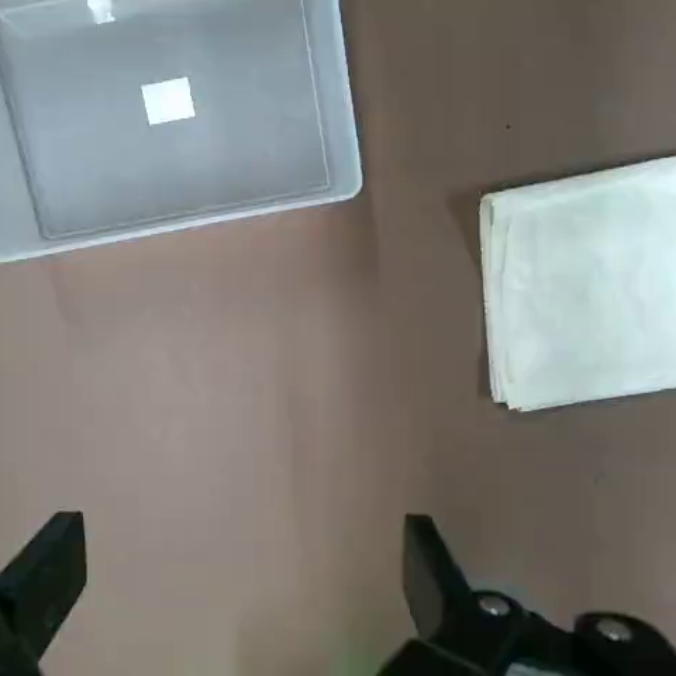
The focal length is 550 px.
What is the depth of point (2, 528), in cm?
61.8
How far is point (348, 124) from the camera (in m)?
0.433
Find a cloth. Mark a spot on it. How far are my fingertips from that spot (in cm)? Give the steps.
Where the fingertips would meet: pixel (248, 523), depth ~ 15.6 cm
Cloth: pixel (604, 264), depth ~ 55.5 cm
Forward = object depth - fingertip depth = 55.5 - 15.6 = 39.9 cm
Right of the fingertips ~ 34.4 cm
Down from the fingertips ~ -13.4 cm
Straight-line distance = sqrt(forward**2 + right**2 + down**2) = sqrt(39.9**2 + 34.4**2 + (-13.4)**2) = 54.4 cm
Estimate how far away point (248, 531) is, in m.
0.623
